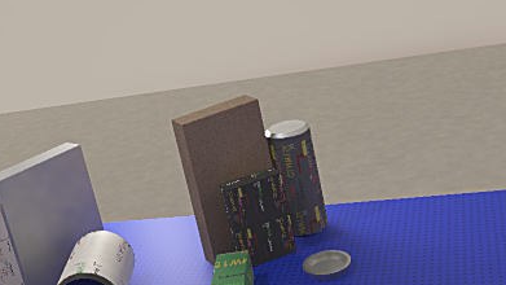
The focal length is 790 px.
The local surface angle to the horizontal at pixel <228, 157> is 90 degrees.
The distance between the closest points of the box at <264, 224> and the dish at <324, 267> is 4 cm.
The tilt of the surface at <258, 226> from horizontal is 90 degrees.
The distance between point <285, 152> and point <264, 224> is 9 cm.
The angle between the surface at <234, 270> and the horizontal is 0 degrees.
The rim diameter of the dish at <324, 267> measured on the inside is 5 cm.
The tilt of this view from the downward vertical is 71 degrees.
